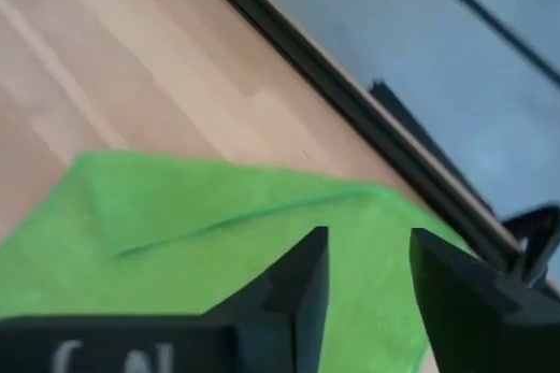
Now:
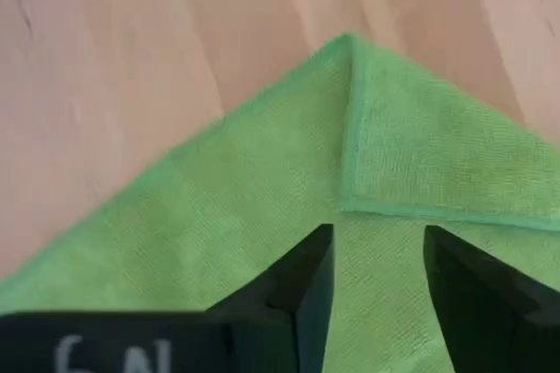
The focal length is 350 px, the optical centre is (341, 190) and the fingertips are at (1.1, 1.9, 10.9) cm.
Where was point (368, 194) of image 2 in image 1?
[127, 238]
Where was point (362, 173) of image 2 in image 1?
[120, 228]
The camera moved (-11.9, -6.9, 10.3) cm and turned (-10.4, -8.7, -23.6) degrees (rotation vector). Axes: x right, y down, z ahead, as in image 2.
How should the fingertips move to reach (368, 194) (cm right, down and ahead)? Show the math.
In image 1: (127, 238)
Lens distortion: small
Without the rotation = (127, 238) rotated by (10.4, 8.7, 23.6) degrees = (202, 101)
Shift in x = 202 - 368 = -166 px
Pixels from centre = 202 - 341 = -139 px
Depth = (focal length * move right - pixels from centre * move ahead) / shift = (350 * (-11.9) - (-139) * 10.3) / (-166) = (-4165 - (-1431.7)) / (-166) = -2733.3 / (-166) = 16.5 cm
Right of the camera = (x - centre x) * depth / focal length = (368 - 341) * 16.5 / 350 = 1.3 cm
Down from the camera = (y - centre y) * depth / focal length = (194 - 190) * 16.5 / 350 = 0.2 cm
From the fingertips = (right, down, depth) - fingertips = (1.3, 0.2, 16.5) - (1.1, 1.9, 10.9) = (0.2, -1.7, 5.6) cm
Would closing now pinch that exact spot? no
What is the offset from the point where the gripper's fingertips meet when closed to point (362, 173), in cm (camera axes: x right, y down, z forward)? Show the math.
In image 1: (120, 228)
Lens distortion: small
Without the rotation = (120, 228) rotated by (10.4, 8.7, 23.6) degrees = (199, 90)
Shift in x = 199 - 362 = -163 px
Pixels from centre = 199 - 341 = -142 px
Depth = (focal length * move right - pixels from centre * move ahead) / shift = (350 * (-11.9) - (-142) * 10.3) / (-163) = (-4165 - (-1462.6)) / (-163) = -2702.4 / (-163) = 16.6 cm
Right of the camera = (x - centre x) * depth / focal length = (362 - 341) * 16.6 / 350 = 1.0 cm
Down from the camera = (y - centre y) * depth / focal length = (173 - 190) * 16.6 / 350 = -0.8 cm
From the fingertips = (right, down, depth) - fingertips = (1.0, -0.8, 16.6) - (1.1, 1.9, 10.9) = (-0.1, -2.7, 5.7) cm
Would closing now pinch that exact spot? no
